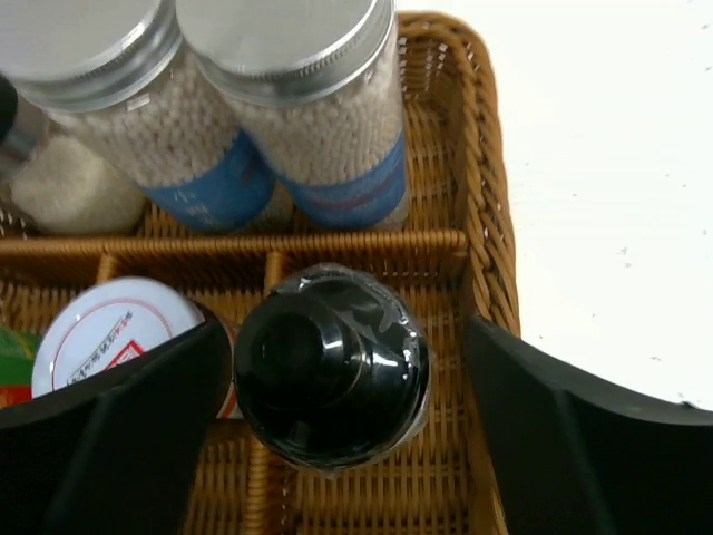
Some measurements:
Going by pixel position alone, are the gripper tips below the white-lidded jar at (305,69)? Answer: yes
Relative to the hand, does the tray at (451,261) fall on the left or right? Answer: right
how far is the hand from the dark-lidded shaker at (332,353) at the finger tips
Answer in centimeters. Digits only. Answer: 5.0
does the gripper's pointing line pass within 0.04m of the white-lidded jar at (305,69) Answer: no
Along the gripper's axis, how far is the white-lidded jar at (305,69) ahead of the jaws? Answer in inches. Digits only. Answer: 1.0
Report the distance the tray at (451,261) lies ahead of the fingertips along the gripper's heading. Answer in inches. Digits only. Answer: 2.1
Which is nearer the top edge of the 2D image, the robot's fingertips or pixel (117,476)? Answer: the robot's fingertips
